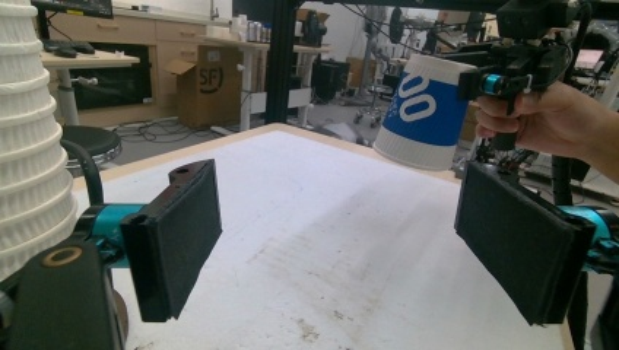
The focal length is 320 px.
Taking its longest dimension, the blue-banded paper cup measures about 0.09 m.
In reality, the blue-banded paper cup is 0.06 m wide.
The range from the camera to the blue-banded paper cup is 0.27 m.
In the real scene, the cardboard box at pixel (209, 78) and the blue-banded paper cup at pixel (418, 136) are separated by 2.41 m, point to point.
